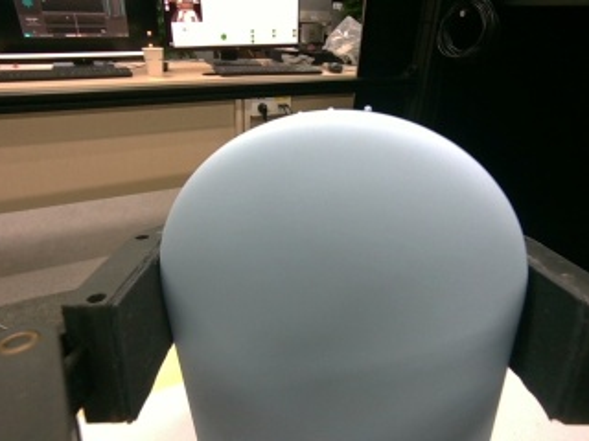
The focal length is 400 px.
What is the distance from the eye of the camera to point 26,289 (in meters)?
1.561

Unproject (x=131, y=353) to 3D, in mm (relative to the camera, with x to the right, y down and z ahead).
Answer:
(-29, 24, 72)

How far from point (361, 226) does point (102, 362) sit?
2.01 inches

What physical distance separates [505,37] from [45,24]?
1581 millimetres

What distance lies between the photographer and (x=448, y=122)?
131.1 centimetres

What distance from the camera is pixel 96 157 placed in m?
1.467

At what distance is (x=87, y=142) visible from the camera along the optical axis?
1.430 metres

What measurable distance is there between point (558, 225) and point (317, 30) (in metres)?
4.178

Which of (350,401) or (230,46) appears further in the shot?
(230,46)

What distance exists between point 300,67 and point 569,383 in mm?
1849

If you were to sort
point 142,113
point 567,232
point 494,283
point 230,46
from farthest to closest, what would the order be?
point 230,46 > point 142,113 > point 567,232 > point 494,283

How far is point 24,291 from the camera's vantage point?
1.553 meters

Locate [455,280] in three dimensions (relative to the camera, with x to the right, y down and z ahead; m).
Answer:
(0.029, 0.011, 0.073)

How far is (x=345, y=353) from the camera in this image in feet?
0.241

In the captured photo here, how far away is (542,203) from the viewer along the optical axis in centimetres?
110.7

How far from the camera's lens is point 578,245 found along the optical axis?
3.414 ft
